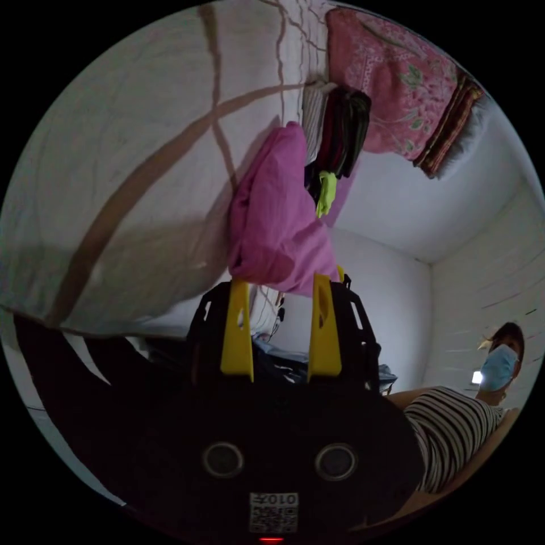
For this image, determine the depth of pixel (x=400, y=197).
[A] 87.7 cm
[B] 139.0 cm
[B] 139.0 cm
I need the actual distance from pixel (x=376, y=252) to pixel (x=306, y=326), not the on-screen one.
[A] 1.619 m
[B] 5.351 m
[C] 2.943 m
[A] 1.619 m
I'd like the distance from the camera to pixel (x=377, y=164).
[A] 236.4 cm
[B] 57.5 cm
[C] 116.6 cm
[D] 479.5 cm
[C] 116.6 cm
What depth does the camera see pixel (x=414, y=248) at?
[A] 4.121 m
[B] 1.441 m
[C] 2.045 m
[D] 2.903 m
[C] 2.045 m
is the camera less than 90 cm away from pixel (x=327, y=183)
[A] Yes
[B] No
[A] Yes
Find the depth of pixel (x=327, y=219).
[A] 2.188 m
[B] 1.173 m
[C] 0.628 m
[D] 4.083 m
[A] 2.188 m
